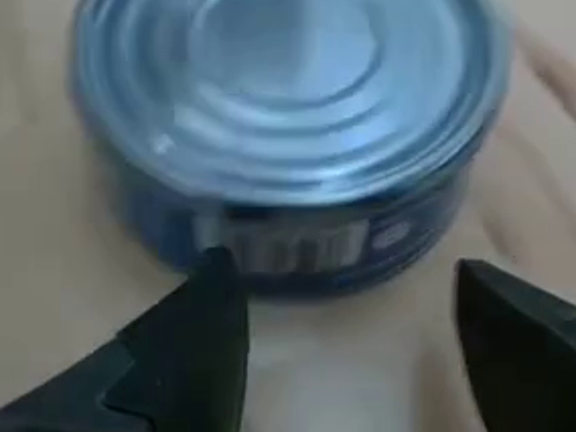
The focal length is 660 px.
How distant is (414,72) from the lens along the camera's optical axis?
0.11m

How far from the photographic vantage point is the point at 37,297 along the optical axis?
0.13m

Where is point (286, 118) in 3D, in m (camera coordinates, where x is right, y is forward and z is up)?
(0.000, 0.107, 0.016)

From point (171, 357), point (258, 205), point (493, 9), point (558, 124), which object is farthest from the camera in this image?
point (558, 124)

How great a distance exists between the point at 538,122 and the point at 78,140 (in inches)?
4.19

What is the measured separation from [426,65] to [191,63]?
0.134 ft

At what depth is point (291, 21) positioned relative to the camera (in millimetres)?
118

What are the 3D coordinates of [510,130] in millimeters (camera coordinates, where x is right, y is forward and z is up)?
(52, 152, 20)

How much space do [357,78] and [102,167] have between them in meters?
0.06

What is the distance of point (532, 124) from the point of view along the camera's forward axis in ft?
0.50

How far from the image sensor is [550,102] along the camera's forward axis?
0.16m

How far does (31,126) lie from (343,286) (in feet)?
0.27

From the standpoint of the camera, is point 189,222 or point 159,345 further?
point 189,222

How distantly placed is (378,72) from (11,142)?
0.09 metres

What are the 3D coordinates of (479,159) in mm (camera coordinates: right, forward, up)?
(43, 148, 13)

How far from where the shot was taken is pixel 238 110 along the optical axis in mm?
108

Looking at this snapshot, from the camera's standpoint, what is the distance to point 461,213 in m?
0.14

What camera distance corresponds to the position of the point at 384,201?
0.10m

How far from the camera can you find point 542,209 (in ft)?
0.46

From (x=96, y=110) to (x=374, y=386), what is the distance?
0.07 m

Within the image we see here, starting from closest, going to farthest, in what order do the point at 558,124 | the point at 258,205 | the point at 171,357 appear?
the point at 171,357 < the point at 258,205 < the point at 558,124

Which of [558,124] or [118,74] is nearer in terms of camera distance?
[118,74]

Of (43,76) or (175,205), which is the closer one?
(175,205)
